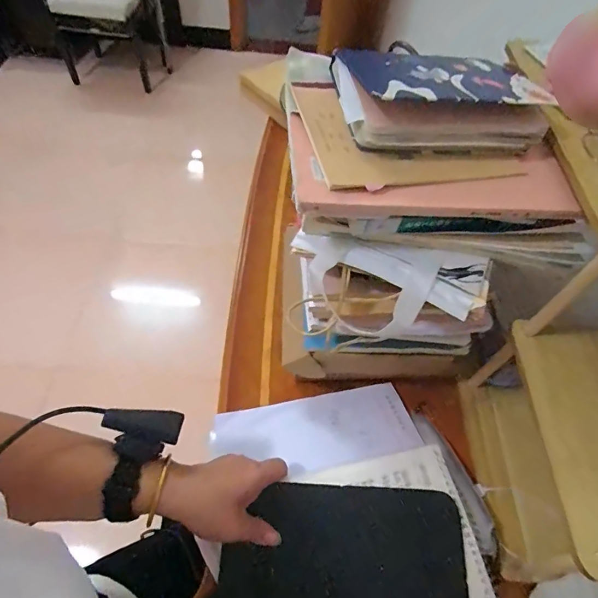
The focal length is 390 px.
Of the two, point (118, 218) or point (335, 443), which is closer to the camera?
point (335, 443)

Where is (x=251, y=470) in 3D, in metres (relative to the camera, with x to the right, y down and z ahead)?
(-0.048, 0.172, 0.396)

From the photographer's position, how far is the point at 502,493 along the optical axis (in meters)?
0.47

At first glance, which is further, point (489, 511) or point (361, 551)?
point (489, 511)

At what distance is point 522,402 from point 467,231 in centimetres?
26.0

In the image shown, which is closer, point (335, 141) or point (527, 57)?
point (335, 141)

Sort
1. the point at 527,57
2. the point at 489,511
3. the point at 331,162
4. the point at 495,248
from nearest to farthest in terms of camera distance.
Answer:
the point at 331,162
the point at 495,248
the point at 489,511
the point at 527,57

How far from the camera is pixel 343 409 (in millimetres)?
518

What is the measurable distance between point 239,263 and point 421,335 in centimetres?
35.3

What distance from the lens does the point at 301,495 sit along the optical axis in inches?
16.94

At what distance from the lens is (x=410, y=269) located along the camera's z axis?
0.39 metres

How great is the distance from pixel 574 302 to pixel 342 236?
0.782 ft

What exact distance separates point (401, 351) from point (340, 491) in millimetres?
180

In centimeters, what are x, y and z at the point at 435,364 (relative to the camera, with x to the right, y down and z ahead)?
(18.4, 8.8, 53.3)

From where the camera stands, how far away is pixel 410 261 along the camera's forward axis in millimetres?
391

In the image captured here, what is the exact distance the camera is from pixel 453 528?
41.8 centimetres

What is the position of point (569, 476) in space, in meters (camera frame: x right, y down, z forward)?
(0.255, 0.167, 0.372)

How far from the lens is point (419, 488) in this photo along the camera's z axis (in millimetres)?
435

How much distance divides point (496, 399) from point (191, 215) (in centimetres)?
136.7

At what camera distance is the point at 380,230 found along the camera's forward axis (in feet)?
1.26

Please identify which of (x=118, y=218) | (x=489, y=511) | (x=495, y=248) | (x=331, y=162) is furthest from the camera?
(x=118, y=218)

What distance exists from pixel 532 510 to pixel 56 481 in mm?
502

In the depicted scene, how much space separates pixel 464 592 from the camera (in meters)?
0.39
